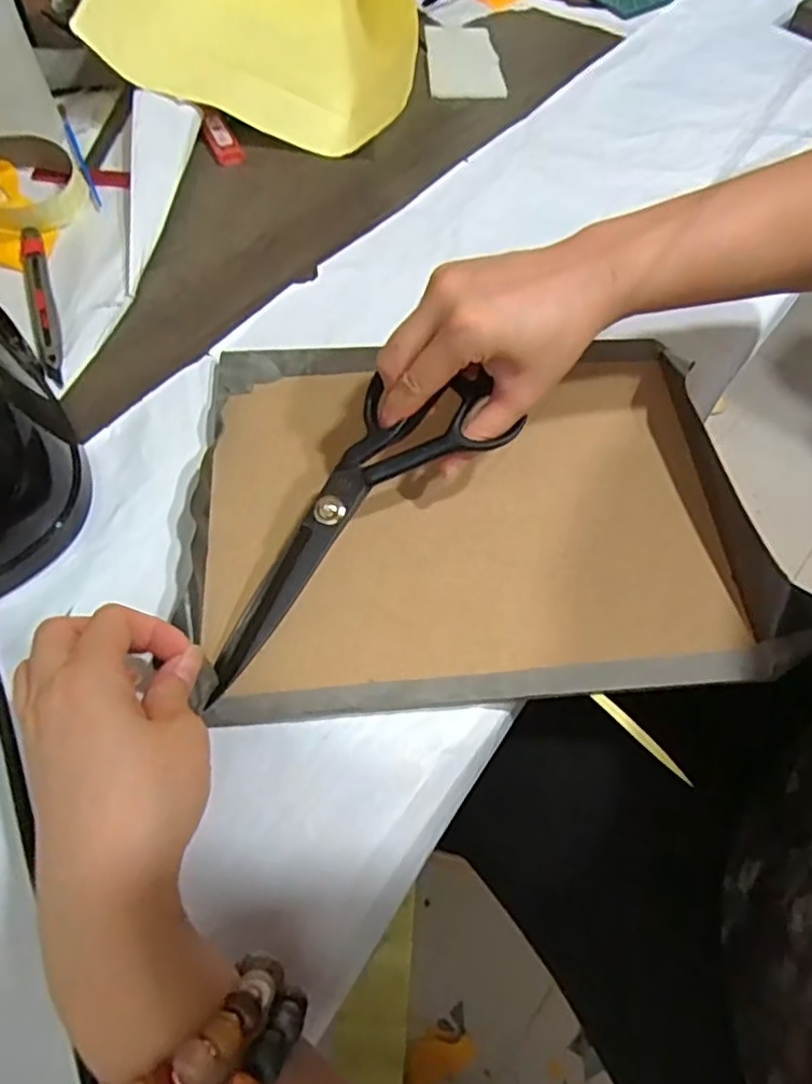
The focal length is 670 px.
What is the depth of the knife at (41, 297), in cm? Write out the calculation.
Edge pixels: (26, 229), (57, 386)
Actual size parallel to the image plane ≈ 11.5 cm
Apparent size = √((57 − 26)² + (386 − 229)²) = 160 px
Depth = focal length × actual size / apparent size = 670 × 11.5 / 160 = 48.2 cm
